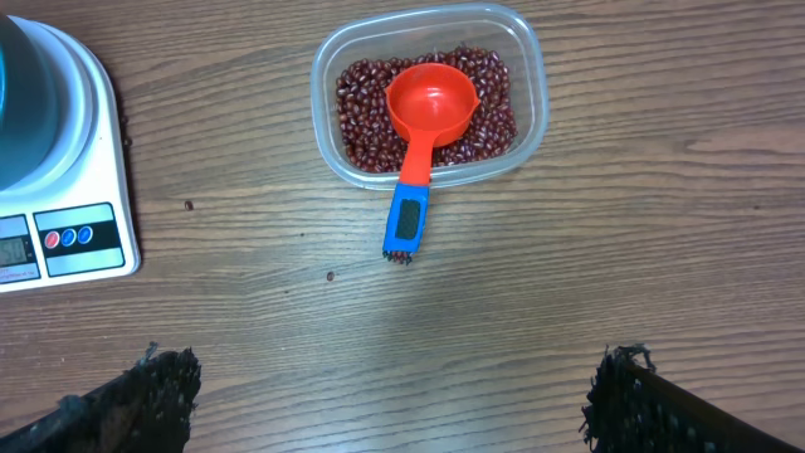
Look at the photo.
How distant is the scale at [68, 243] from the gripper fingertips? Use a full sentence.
The distance from the fingertips to the scale at [68, 243] is 0.37 m.
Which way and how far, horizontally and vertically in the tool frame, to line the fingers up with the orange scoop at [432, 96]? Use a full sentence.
The in-plane displacement from the gripper axis to the orange scoop at [432, 96] amounts to 0.02 m to the right and 0.03 m up.
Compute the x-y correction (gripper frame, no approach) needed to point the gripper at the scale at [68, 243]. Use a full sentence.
The alignment correction needed for the scale at [68, 243] in the tool frame is 0.28 m to the left and 0.08 m down.
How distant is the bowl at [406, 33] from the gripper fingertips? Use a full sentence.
The distance from the fingertips to the bowl at [406, 33] is 0.26 m.
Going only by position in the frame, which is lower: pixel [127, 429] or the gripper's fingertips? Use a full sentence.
In the frame, pixel [127, 429] appears lower than the gripper's fingertips.
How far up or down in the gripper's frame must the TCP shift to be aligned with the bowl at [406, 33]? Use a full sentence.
For the arm to point straight at the bowl at [406, 33], its up/down shift in the tool frame is 0.07 m up.
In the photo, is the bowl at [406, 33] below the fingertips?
No.
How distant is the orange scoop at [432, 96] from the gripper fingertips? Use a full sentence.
The distance from the fingertips to the orange scoop at [432, 96] is 0.26 m.
